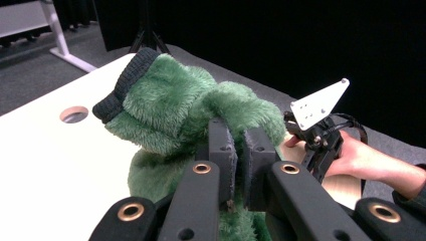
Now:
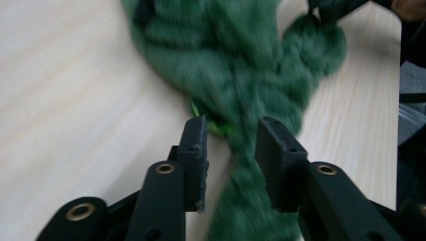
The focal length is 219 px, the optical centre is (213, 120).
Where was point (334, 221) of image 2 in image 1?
on the gripper
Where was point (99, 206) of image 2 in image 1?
on the gripper
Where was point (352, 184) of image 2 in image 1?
on the gripper
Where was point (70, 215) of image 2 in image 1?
on the gripper
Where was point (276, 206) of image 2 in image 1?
on the gripper
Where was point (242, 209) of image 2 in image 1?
out of view
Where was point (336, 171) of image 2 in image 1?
on the gripper
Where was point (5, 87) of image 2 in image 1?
out of view
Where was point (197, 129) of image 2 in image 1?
on the gripper
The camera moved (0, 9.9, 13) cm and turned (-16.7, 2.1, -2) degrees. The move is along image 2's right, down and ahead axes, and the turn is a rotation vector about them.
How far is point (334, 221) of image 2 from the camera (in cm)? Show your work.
In image 1: it moves with the camera, so can't triangulate
Depth by eye ≈ 5.3 cm
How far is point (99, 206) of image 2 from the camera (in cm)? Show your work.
In image 1: it moves with the camera, so can't triangulate
Depth by eye ≈ 5.8 cm
